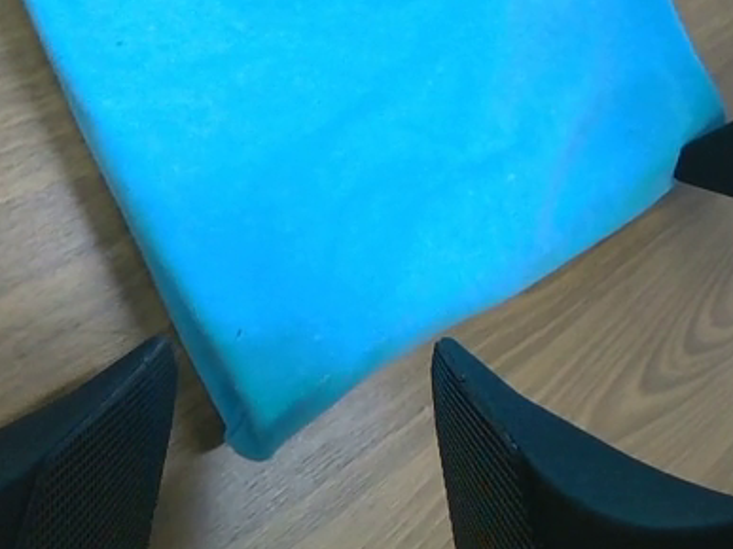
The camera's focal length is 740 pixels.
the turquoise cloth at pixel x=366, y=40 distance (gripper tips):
93 millimeters
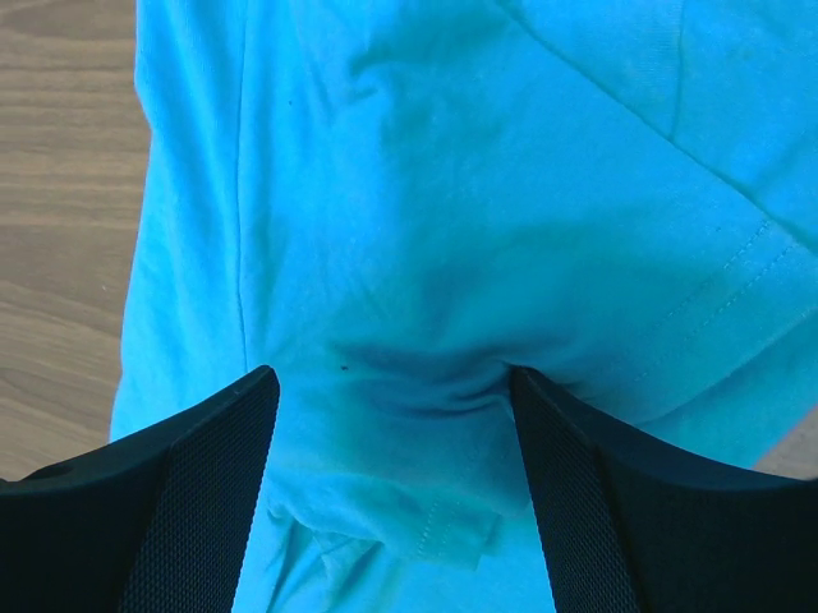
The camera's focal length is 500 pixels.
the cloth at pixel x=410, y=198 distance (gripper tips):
52 millimeters
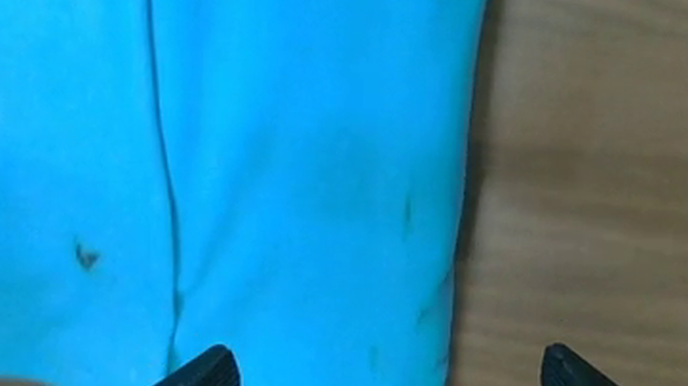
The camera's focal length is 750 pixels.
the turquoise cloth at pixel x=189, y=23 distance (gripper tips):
120 millimeters
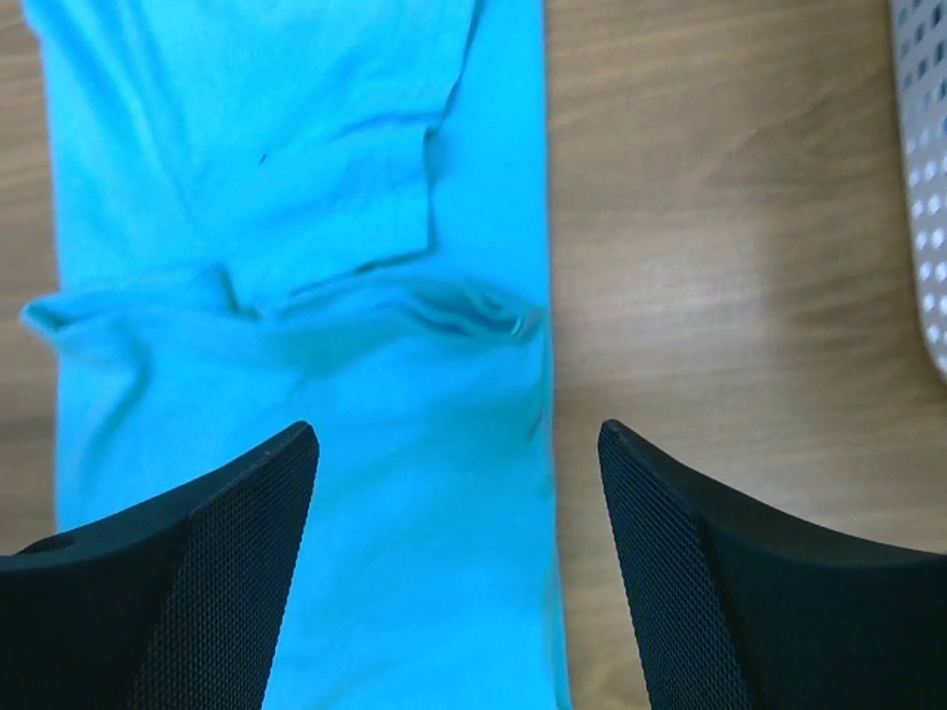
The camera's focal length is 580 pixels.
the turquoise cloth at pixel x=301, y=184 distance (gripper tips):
146 millimeters
